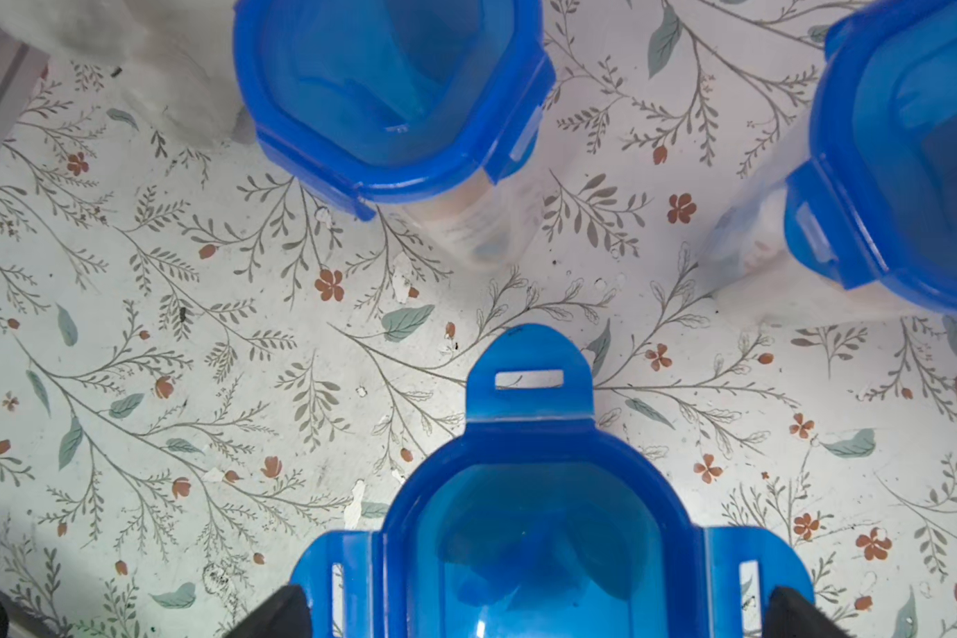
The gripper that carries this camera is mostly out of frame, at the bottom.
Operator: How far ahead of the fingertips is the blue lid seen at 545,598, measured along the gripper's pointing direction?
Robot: Around 1.5 centimeters
